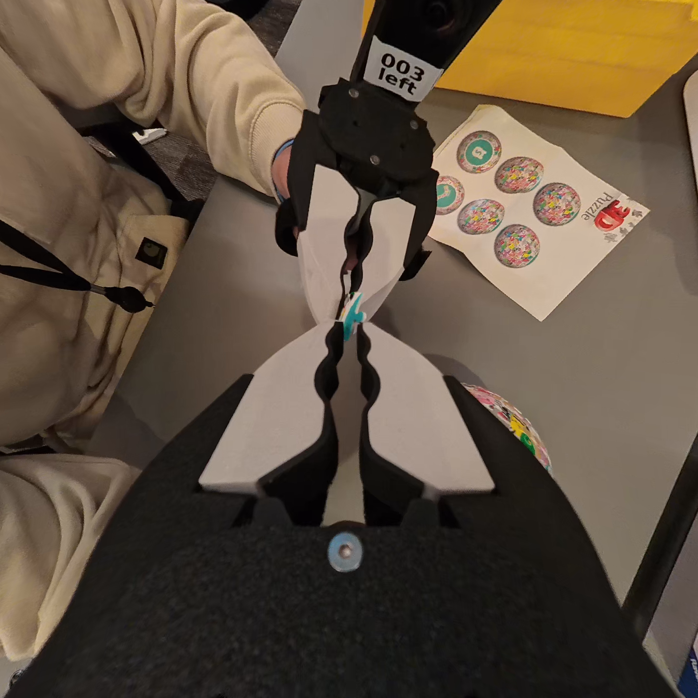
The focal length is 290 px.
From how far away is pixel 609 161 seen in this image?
299 millimetres

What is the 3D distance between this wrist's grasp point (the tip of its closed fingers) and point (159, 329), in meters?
0.333

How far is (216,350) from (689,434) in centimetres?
48.2

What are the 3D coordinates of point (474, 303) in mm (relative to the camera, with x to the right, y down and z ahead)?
(133, -48, 309)

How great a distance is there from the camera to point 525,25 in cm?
24.9

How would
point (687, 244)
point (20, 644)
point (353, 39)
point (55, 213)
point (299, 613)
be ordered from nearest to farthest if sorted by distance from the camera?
point (299, 613)
point (20, 644)
point (687, 244)
point (55, 213)
point (353, 39)

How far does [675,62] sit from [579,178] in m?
0.090

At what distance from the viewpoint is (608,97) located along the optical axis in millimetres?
284

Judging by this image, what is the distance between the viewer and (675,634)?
0.251m

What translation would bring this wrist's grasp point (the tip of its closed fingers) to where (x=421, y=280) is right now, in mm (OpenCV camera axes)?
(80, -65, 178)

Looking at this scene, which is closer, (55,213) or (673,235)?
(673,235)

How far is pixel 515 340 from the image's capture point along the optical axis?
11.73 inches

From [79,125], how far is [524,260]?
58.6 cm

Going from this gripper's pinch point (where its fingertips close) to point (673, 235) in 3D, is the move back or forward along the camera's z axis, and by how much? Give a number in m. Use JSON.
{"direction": "forward", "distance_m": 0.139}

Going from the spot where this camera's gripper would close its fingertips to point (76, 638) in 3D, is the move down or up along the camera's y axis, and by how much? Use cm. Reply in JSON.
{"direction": "down", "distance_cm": 5.3}

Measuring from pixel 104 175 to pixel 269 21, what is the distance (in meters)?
1.400

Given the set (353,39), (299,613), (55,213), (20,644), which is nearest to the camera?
(299,613)

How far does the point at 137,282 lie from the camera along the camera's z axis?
401 millimetres

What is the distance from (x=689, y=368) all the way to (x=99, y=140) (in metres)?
0.771

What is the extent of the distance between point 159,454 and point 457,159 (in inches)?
15.20

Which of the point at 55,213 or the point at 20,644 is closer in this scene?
the point at 20,644

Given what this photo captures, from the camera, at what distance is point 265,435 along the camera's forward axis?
0.074m

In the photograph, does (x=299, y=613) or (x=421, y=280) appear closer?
(x=299, y=613)

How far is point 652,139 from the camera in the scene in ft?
0.962

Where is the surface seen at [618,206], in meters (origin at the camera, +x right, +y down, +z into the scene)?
(0.270, -0.142, 0.293)

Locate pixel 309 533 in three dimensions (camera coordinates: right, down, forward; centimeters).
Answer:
(-0.7, 3.2, 5.1)

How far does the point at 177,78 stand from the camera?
0.320m
